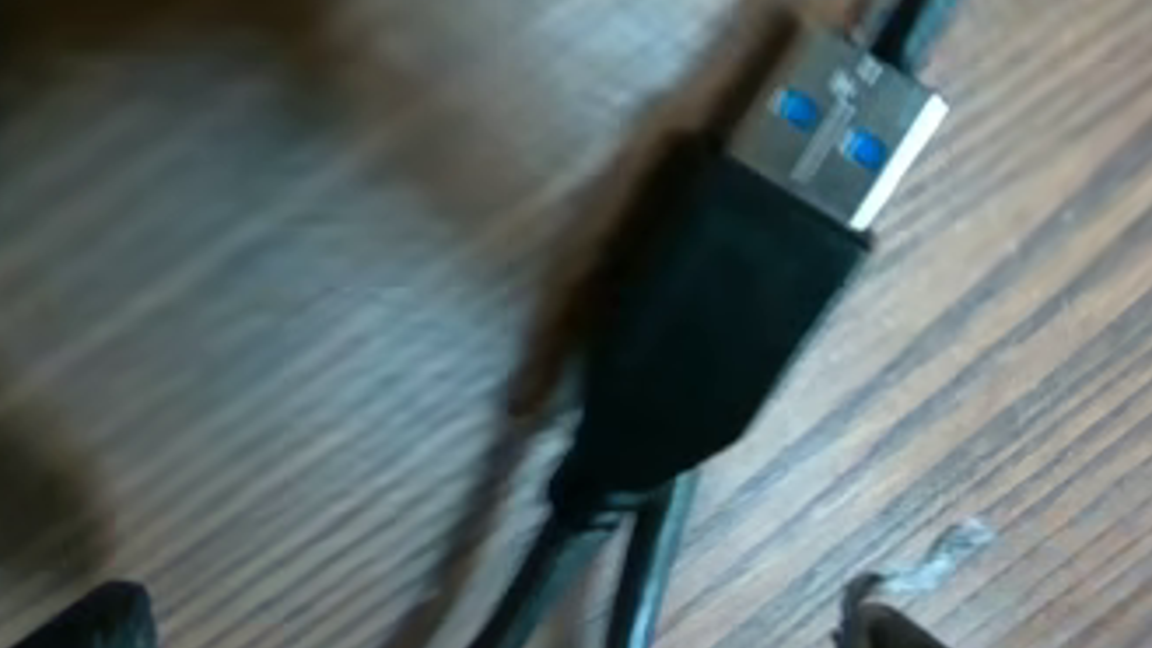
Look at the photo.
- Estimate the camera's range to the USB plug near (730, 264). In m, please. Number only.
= 0.094
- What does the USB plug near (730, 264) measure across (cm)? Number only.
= 1.8
